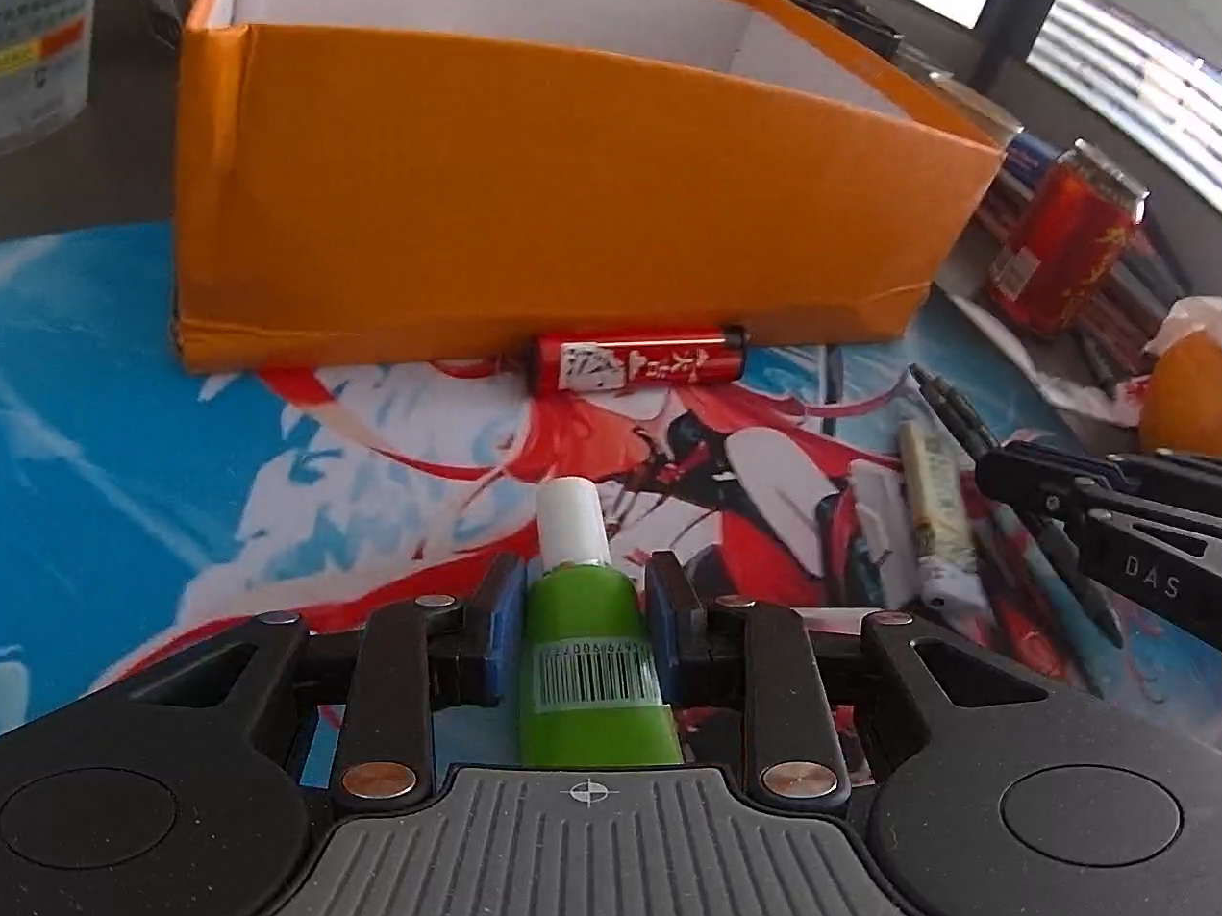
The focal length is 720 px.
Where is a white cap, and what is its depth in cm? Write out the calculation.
Location: (571, 532)
Opposite edges: (537, 525), (602, 518)
Span in the image = √((602 - 537)² + (525 - 518)²) = 65 px
Real span ≈ 1.4 cm
Distance = focal length × real span / span in the image = 720 × 1.4 / 65 = 15.5 cm
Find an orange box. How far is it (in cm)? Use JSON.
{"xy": [448, 138], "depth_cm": 16.3}
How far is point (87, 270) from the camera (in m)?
0.202
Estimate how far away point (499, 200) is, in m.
0.180
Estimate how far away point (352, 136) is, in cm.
15.4
